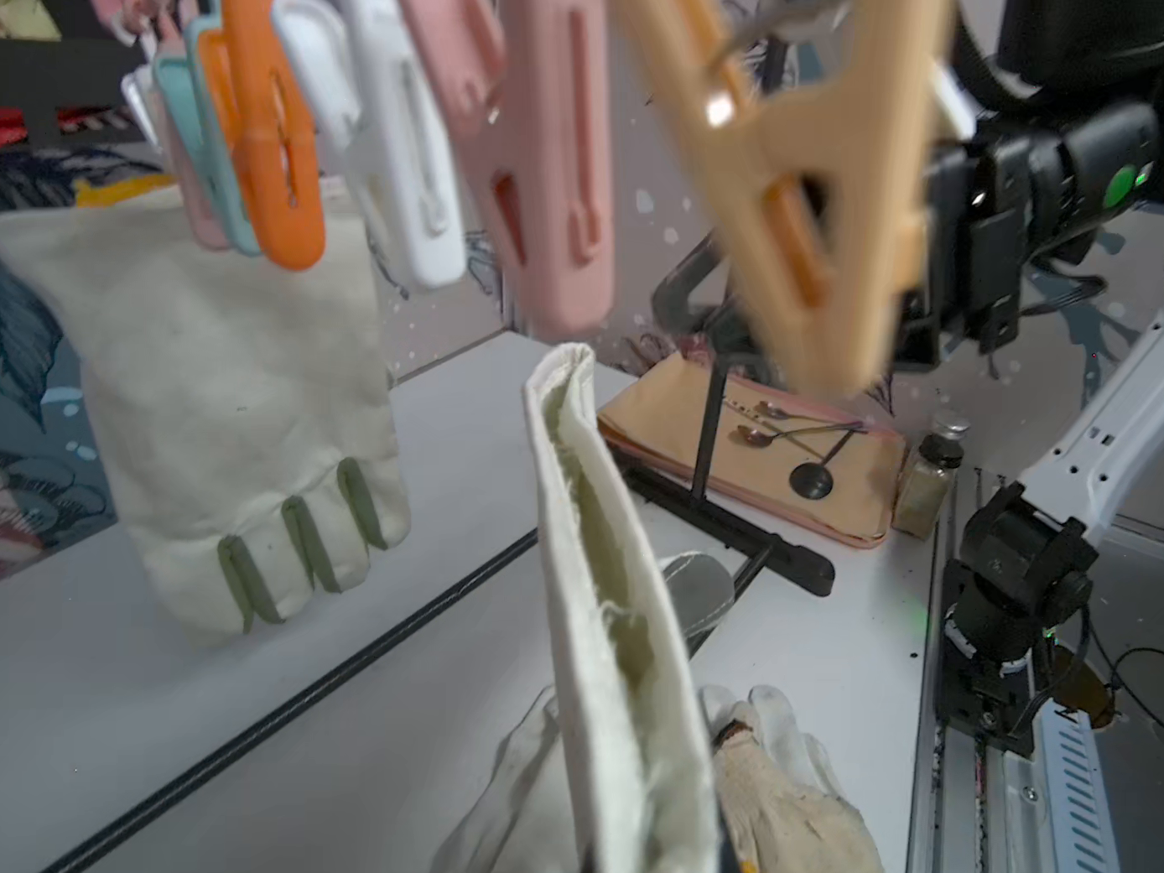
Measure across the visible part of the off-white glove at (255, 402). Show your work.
Physical size ≈ 23.4 cm
Opposite edges: (153, 192), (346, 587)
Size in the image = √((346 − 153)² + (587 − 192)²) = 440 px
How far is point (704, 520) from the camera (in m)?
0.61
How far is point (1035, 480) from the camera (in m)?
0.45
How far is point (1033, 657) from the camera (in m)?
0.50
